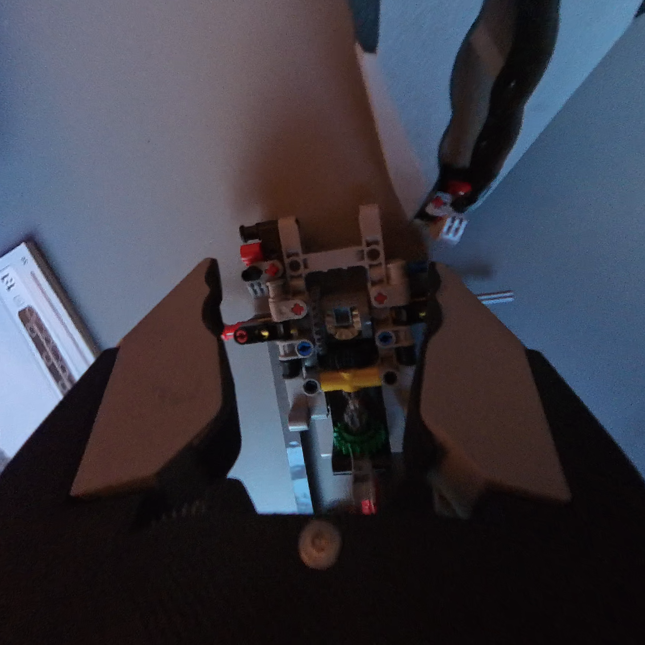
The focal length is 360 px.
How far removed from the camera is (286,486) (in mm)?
192

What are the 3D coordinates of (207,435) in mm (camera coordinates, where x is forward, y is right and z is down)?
(70, -22, 21)

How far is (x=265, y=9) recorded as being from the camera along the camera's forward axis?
5.39 inches

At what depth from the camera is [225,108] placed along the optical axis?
149mm

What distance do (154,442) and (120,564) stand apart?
0.02 m

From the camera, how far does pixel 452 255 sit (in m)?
0.15

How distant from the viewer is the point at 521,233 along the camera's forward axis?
0.15 metres

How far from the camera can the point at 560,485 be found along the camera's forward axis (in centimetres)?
6.3

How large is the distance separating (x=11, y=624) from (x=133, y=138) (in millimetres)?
169

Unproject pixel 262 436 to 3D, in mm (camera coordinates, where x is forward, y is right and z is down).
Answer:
(187, -30, 56)

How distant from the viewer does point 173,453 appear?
67 millimetres

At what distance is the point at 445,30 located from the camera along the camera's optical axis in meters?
0.08

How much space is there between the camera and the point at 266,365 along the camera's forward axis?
0.18 metres

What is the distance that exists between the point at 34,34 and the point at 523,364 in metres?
0.23

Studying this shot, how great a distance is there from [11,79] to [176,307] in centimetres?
15.6

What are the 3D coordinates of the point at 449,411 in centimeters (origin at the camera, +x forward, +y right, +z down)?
(7.5, 2.6, 1.8)
